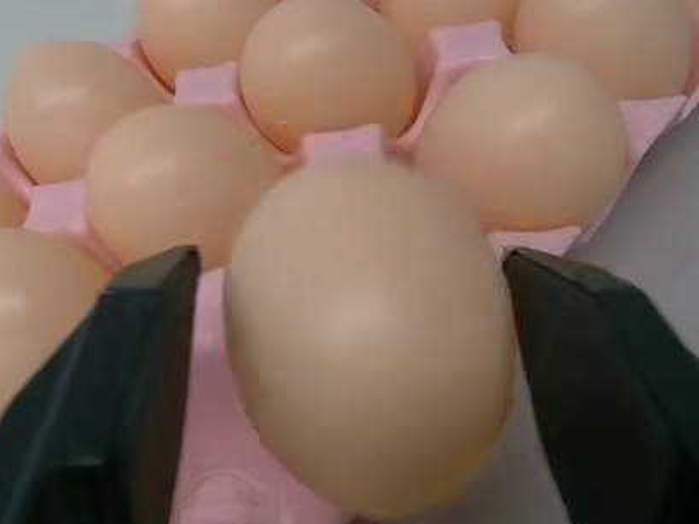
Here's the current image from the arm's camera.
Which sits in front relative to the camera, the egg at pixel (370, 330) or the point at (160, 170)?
The egg at pixel (370, 330).

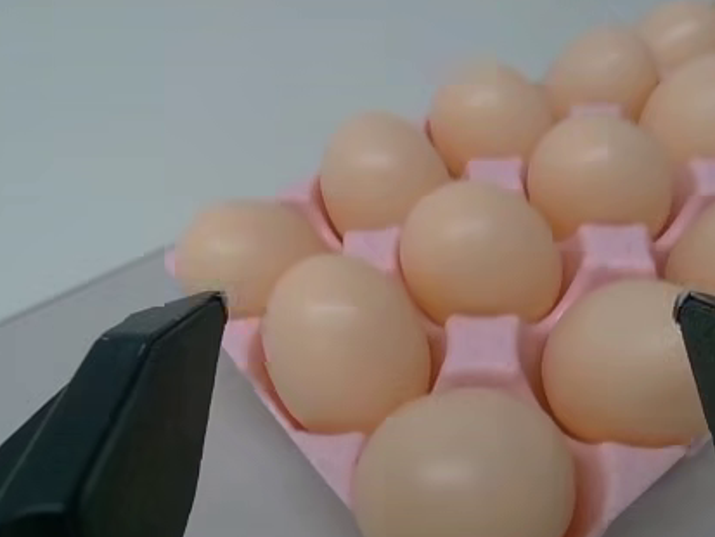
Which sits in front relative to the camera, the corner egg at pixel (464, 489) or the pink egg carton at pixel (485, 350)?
The corner egg.

